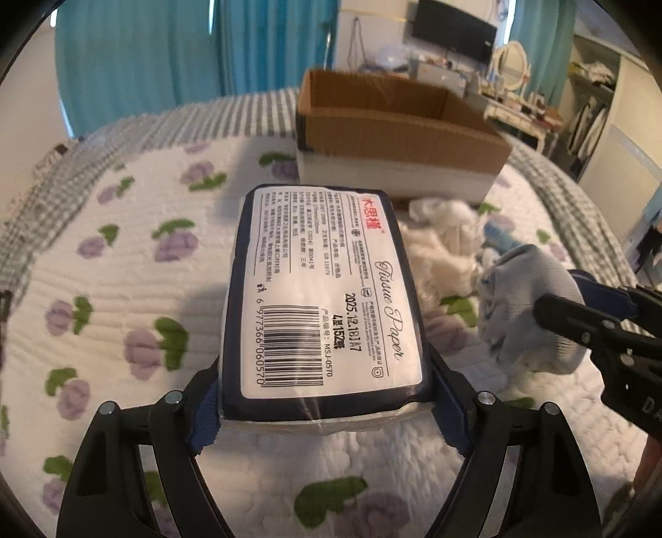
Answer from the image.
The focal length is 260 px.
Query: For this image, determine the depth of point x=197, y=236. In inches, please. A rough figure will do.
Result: 9 in.
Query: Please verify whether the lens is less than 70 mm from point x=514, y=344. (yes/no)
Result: No.
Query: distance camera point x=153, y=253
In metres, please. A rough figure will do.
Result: Close to 0.21 m.
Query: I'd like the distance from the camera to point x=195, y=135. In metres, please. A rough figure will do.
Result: Close to 0.34 m.
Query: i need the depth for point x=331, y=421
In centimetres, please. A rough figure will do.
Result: Maybe 8 cm.
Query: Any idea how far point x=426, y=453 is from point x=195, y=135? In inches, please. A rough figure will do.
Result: I get 20 in.
